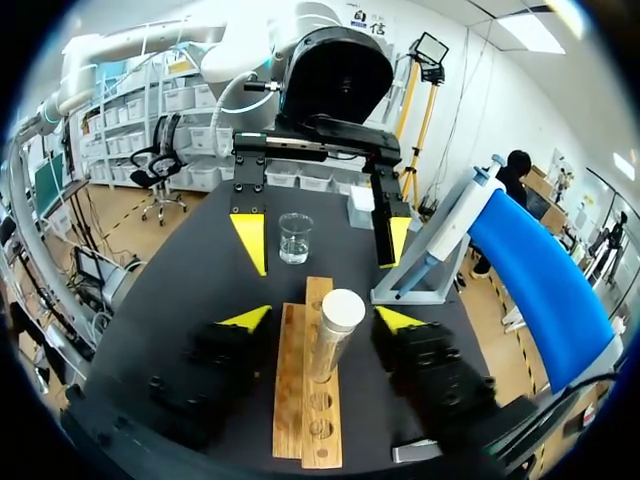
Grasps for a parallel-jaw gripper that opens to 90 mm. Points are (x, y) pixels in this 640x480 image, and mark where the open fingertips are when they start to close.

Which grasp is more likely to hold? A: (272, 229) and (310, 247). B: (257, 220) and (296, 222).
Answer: A

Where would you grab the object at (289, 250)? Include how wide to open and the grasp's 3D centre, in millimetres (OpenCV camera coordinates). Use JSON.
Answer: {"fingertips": [[273, 233], [316, 236]], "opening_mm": 84, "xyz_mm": [-56, 2, 403]}

